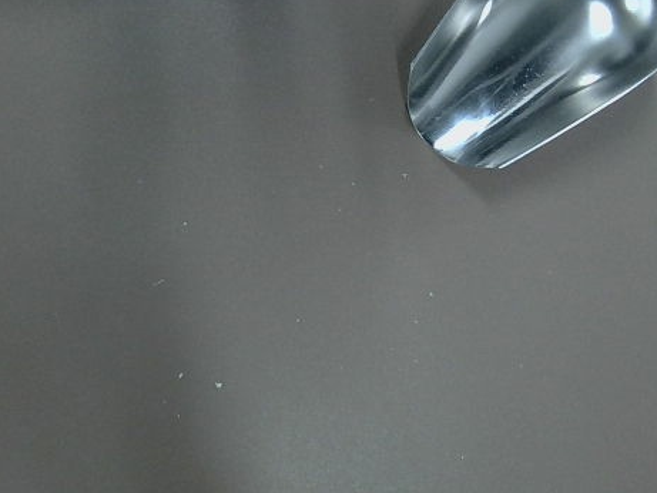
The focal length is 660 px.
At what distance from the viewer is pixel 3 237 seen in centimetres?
32.4

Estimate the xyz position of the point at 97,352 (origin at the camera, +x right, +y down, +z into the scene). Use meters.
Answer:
(-0.115, 0.053, 0.329)

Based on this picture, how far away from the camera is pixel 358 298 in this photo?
0.339 meters

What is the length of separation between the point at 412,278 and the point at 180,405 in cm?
13.4

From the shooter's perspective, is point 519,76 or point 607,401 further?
point 607,401

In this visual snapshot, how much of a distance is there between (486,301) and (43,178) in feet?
0.763

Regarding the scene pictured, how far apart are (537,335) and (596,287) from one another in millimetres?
41

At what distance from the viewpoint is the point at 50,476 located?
1.075 feet

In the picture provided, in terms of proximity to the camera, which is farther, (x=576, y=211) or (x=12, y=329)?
(x=576, y=211)

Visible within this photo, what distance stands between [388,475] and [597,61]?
0.762ft

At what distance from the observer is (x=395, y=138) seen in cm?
33.9

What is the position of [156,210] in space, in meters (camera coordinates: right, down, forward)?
(-0.086, -0.018, 0.330)

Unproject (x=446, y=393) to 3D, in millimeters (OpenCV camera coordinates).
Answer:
(62, 77, 343)

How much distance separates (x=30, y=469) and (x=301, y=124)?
0.716 feet

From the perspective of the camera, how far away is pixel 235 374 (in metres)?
0.334

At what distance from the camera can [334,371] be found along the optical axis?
338 mm

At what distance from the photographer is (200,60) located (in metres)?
0.331

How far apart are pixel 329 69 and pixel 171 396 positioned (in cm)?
18.4

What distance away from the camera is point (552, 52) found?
0.320m

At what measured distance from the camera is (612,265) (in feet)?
1.147

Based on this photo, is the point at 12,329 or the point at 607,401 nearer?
the point at 12,329
